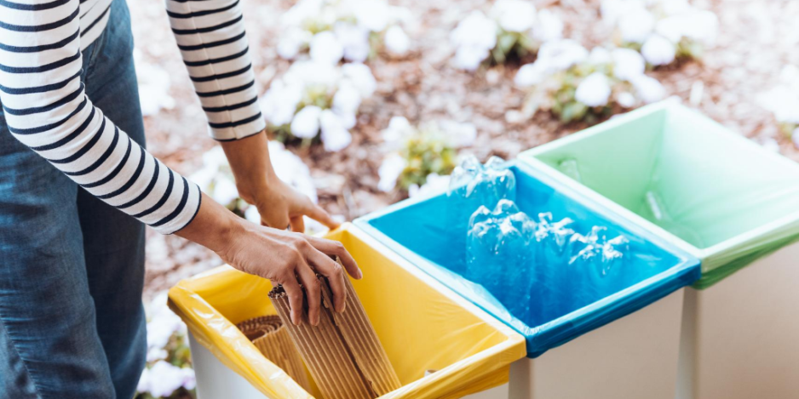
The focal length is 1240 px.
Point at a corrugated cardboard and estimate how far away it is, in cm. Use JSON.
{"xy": [276, 345], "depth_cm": 141.2}
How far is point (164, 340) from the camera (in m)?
1.857
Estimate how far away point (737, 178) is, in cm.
167.4
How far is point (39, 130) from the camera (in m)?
1.132
